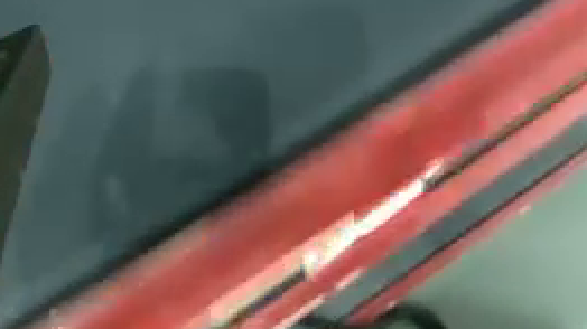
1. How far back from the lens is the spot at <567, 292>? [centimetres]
116.3cm.
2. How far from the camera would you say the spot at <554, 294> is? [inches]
45.7in.
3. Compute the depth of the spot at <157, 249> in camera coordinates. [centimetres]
22.6cm.
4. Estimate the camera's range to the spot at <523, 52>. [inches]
10.1in.
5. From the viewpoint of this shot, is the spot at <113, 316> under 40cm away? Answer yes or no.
Yes.
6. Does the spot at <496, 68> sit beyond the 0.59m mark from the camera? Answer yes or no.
No.
